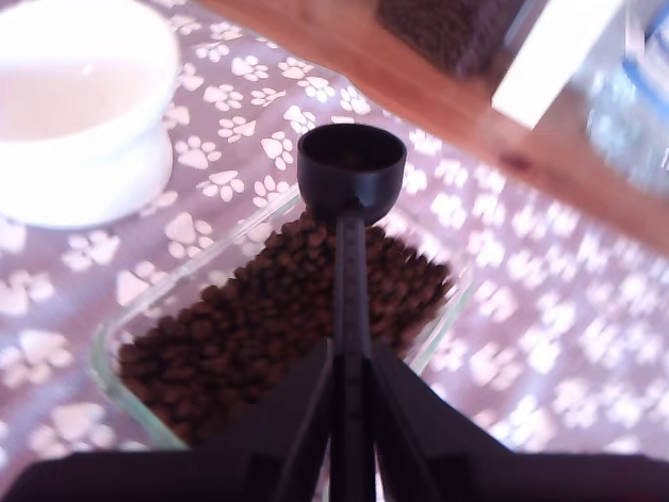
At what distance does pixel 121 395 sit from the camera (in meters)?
0.18

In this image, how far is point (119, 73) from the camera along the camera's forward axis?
0.30 meters

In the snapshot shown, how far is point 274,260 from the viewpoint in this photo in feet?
0.89

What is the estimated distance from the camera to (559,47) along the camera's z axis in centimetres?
46.3

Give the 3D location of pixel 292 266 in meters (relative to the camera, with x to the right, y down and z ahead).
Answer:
(-0.024, 0.009, 0.271)

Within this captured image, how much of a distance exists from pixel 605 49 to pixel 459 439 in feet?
1.80

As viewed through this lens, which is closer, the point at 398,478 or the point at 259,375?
the point at 398,478

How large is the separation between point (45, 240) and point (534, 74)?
459 millimetres

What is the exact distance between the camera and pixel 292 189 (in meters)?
0.28

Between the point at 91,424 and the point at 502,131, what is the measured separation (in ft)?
1.48

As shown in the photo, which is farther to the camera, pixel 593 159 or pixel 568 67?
pixel 593 159

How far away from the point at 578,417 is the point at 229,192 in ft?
0.92

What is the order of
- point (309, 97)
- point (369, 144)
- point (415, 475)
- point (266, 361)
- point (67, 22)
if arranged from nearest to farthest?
point (415, 475) → point (369, 144) → point (266, 361) → point (67, 22) → point (309, 97)

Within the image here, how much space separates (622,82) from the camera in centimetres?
48.7

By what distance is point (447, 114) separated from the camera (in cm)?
49.4

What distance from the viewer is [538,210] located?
43.7 centimetres

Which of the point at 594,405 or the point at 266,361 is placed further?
the point at 594,405

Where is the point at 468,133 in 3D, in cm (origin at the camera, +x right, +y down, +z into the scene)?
(13.5, -11.8, 48.5)

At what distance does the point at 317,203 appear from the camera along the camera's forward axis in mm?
187

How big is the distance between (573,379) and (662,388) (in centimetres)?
8.2

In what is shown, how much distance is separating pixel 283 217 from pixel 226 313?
0.07m

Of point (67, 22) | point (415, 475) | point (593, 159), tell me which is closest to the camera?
point (415, 475)

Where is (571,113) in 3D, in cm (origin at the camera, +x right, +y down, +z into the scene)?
(28.2, -16.4, 57.3)
